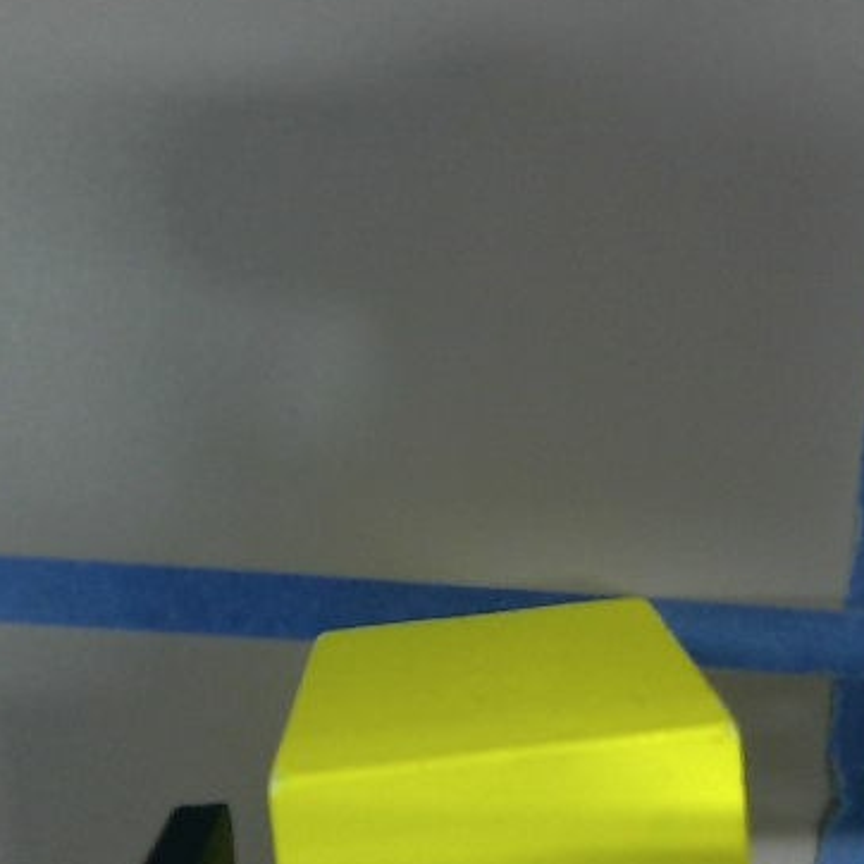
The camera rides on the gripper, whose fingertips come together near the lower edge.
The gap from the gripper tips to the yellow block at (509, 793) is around 2.0 in.
